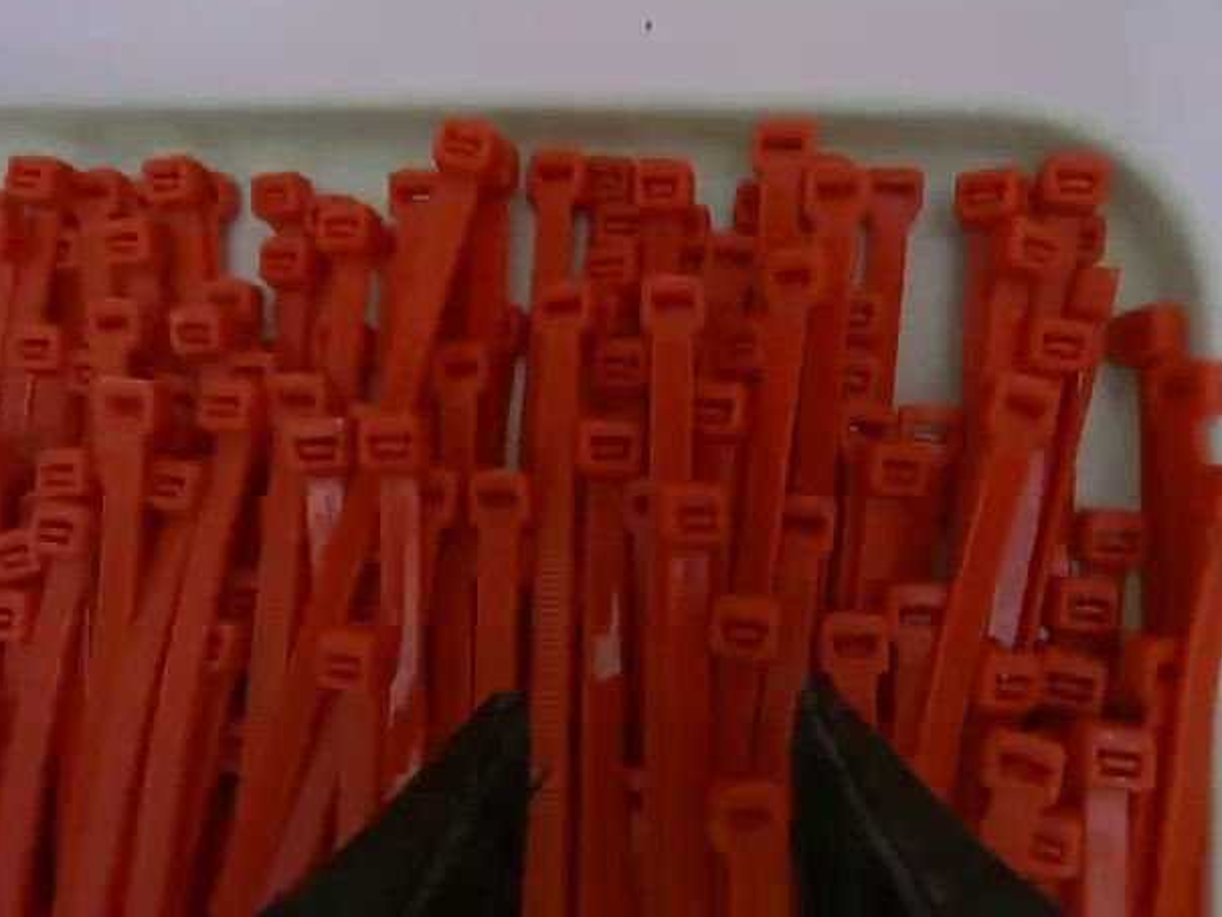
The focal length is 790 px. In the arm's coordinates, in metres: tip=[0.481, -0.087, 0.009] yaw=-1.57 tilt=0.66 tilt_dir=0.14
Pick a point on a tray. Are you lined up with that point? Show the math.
Tray: at (298, 138)
Where the gripper would land if lowered vertically: (671, 709)
Error right in the image ≈ -0.066 m
Error up in the image ≈ 0.096 m
Image right, in the arm's axes = (cos(yaw), sin(yaw)) = (cos(-1.57), sin(-1.57)) = (0.001, -1.000)
Image up, in the arm's axes = (-sin(yaw), cos(yaw)) = (1.000, 0.001)
Move = error right · image right + error up · image up = -0.066 · (0.001, -1.000) + 0.096 · (1.000, 0.001) = (0.096, 0.066) m
New position = tip + move = (0.481, -0.087) + (0.096, 0.066) = (0.577, -0.021) m
Length of the move = √(0.096² + 0.066²) = 0.116 m
Lined up (within 0.02 m)? 0.116 ≥ 0.02, so no
